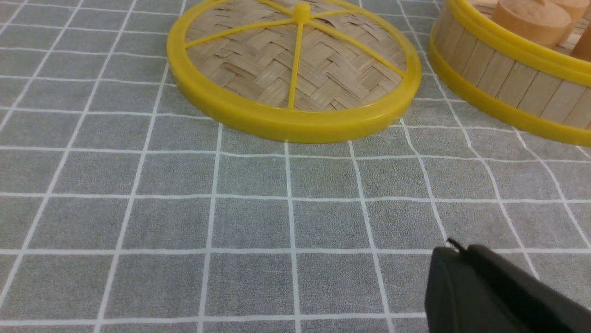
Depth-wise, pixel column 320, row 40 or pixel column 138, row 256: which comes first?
pixel column 138, row 256
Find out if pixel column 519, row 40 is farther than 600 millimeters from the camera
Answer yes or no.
No
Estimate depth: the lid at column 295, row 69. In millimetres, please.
316
